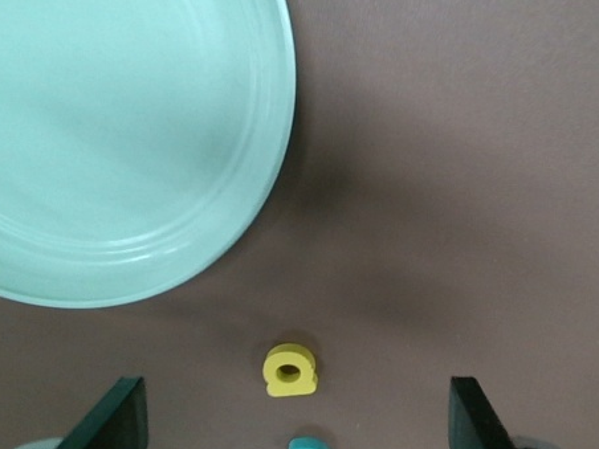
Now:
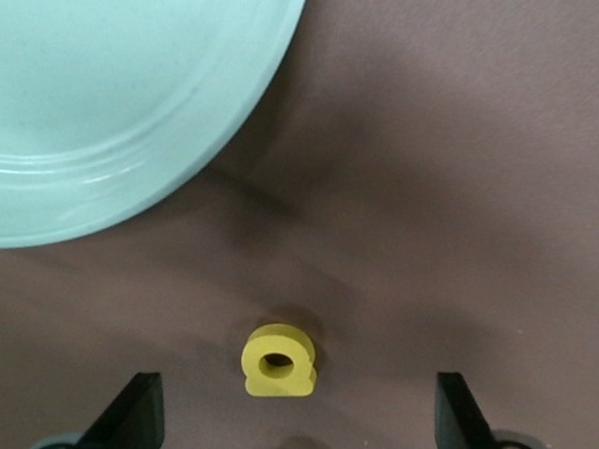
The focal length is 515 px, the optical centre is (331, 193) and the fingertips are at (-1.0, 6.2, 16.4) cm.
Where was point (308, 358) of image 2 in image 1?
[310, 367]
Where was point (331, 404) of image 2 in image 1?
[331, 399]
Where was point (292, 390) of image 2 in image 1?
[300, 390]
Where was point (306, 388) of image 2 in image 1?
[311, 388]
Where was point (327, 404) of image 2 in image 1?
[328, 399]
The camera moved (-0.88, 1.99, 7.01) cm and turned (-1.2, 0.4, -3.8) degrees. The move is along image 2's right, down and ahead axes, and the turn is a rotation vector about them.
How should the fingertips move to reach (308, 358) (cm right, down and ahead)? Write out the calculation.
Match in image 1: (310, 367)
Lens distortion: small, but there's too little parallax to triangulate reliably
Depth ≈ 17.4 cm
Right of the camera = (x - centre x) * depth / focal length = (308 - 331) * 17.4 / 515 = -0.8 cm
Down from the camera = (y - centre y) * depth / focal length = (358 - 193) * 17.4 / 515 = 5.6 cm
Offset = (right, down, depth) - fingertips = (-0.8, 5.6, 17.4) - (-1.0, 6.2, 16.4) = (0.2, -0.6, 1.0) cm
Between the fingers? maybe
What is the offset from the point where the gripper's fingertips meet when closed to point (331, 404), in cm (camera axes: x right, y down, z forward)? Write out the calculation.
Match in image 1: (331, 399)
Lens distortion: small
Without the rotation = (331, 399) rotated by (1.2, -0.4, 3.8) degrees = (314, 386)
Parallax in y = 386 - 404 = -18 px
Pixels from centre = 386 - 193 = 193 px
Depth = (focal length * move down - pixels from centre * move ahead) / parallax = (515 * 1.99 - 193 * 7.01) / (-18) = (1024.85 - 1352.93) / (-18) = -328.08 / (-18) = 18.2 cm
Right of the camera = (x - centre x) * depth / focal length = (331 - 331) * 18.2 / 515 = 0.0 cm
Down from the camera = (y - centre y) * depth / focal length = (404 - 193) * 18.2 / 515 = 7.5 cm
Offset = (right, down, depth) - fingertips = (0.0, 7.5, 18.2) - (-1.0, 6.2, 16.4) = (1.0, 1.3, 1.8) cm
Between the fingers? no
